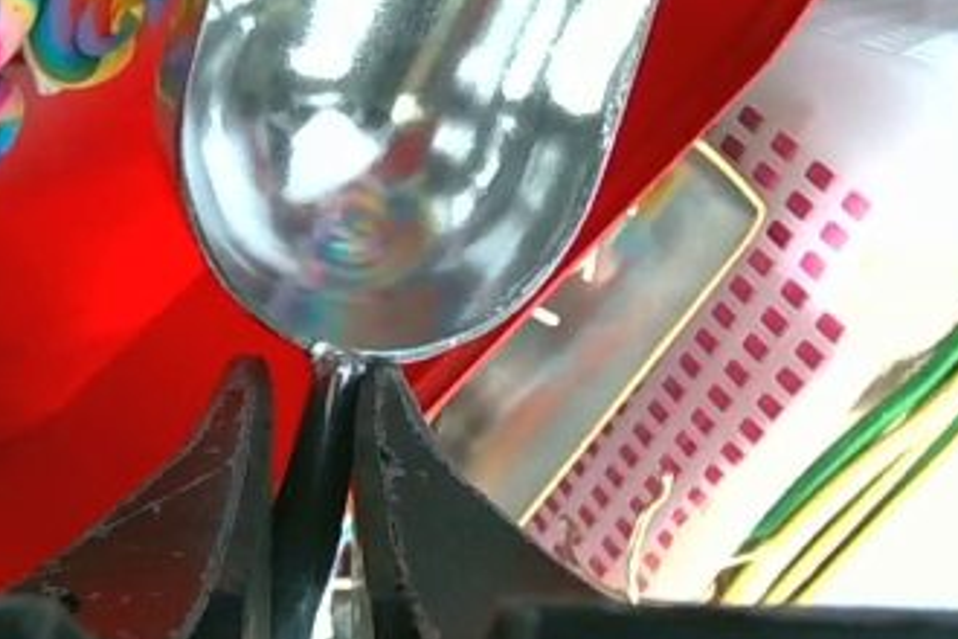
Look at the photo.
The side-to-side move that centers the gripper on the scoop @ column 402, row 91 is 0.010 meters to the right.
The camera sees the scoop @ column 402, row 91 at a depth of 0.139 meters.
